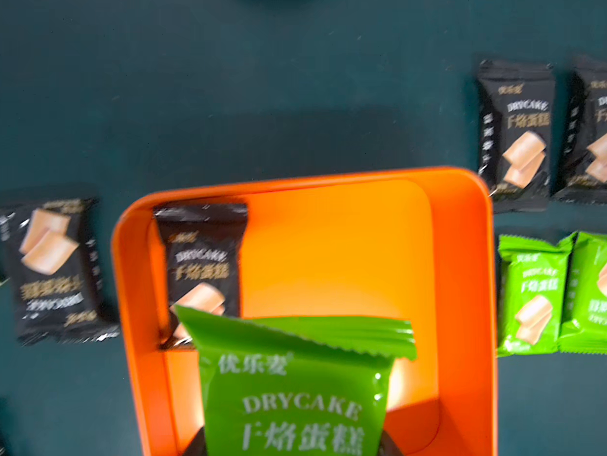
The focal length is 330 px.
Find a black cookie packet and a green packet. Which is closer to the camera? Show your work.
Black cookie packet: at (50, 245), depth: about 17.7 cm
Green packet: at (606, 257), depth: about 22.0 cm
Comparison: 17.7 < 22.0
Answer: black cookie packet
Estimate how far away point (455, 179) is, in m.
0.167
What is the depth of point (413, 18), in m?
0.201
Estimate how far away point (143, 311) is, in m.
0.173
